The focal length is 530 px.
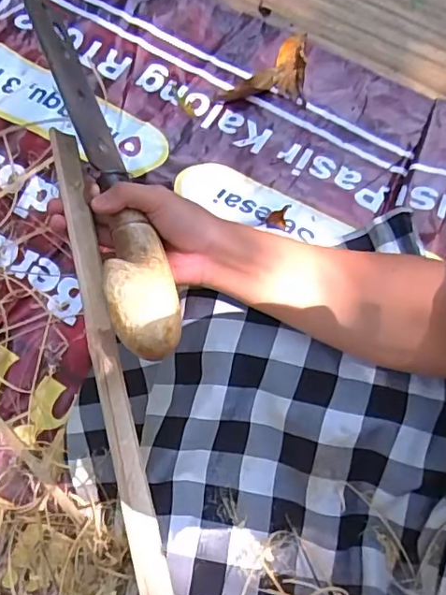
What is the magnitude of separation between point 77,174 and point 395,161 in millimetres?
468

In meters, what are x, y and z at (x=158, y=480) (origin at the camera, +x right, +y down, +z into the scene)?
(-0.054, 0.152, 0.435)

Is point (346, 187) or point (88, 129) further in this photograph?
point (346, 187)

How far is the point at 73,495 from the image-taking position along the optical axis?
581 mm

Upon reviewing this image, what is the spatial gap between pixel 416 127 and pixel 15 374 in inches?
24.66

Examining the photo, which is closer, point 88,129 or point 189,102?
point 88,129

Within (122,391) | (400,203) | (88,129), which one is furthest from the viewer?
(400,203)

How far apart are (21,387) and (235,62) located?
55.1 cm

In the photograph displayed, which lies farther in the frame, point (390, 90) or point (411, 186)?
point (390, 90)

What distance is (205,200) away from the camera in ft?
2.29

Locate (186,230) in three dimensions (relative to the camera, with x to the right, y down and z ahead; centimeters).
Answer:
(-2.9, -5.2, 41.7)

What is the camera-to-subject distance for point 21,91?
750mm

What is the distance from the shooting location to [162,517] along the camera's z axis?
0.42m

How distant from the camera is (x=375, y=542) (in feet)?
1.46

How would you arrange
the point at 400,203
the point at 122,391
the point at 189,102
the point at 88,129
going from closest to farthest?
the point at 122,391
the point at 88,129
the point at 400,203
the point at 189,102

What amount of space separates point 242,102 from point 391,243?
29.9 centimetres

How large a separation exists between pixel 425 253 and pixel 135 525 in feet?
1.57

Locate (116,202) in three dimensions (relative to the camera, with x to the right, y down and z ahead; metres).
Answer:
(-0.082, -0.072, 0.405)

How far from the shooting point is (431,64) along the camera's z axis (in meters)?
0.80

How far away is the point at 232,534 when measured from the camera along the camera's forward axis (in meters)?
0.43

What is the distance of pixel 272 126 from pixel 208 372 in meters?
0.44

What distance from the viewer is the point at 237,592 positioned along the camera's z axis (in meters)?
0.42

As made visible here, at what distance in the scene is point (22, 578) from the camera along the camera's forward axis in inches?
22.15
